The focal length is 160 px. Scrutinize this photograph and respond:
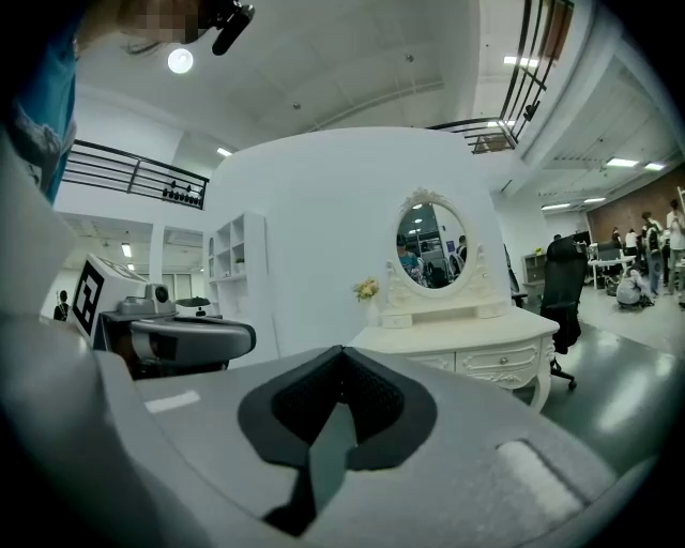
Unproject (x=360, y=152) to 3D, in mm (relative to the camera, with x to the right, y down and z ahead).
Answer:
(130, -936, 1159)

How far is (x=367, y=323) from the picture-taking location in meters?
1.062

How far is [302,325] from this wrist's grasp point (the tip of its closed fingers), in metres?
1.340

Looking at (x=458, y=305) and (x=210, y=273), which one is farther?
(x=210, y=273)

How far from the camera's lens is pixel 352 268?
114.0cm

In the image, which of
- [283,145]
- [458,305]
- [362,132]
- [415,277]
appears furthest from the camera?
[283,145]

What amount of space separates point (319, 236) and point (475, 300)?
1159 millimetres

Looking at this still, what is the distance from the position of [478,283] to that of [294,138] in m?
2.207

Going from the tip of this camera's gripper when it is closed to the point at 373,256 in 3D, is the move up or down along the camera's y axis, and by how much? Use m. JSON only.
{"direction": "up", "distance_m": 0.127}

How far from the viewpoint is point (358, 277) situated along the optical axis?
3.666 feet

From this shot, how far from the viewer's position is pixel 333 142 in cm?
128.7

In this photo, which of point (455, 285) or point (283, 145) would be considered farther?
point (283, 145)

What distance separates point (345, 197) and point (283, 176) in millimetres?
872

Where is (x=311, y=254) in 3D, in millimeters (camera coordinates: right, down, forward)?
(-263, -108, 1310)

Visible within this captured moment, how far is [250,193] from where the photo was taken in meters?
1.792

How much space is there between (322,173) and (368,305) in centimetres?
116.2

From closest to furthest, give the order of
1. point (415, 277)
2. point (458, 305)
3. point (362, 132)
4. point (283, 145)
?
point (458, 305), point (415, 277), point (362, 132), point (283, 145)

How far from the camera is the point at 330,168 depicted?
128.0 cm

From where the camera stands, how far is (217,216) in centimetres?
219.3

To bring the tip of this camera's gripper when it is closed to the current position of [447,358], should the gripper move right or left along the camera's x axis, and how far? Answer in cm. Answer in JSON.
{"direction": "right", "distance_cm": 44.0}

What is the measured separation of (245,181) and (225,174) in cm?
102.0

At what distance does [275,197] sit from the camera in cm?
156.8

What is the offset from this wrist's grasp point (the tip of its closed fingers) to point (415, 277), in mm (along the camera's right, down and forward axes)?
(455, 12, 857)

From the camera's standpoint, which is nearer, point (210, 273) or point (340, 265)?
point (340, 265)

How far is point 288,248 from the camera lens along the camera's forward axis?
1.432 m

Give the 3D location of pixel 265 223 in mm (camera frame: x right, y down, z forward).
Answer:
(-835, -473, 1605)

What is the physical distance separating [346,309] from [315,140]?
5.387ft
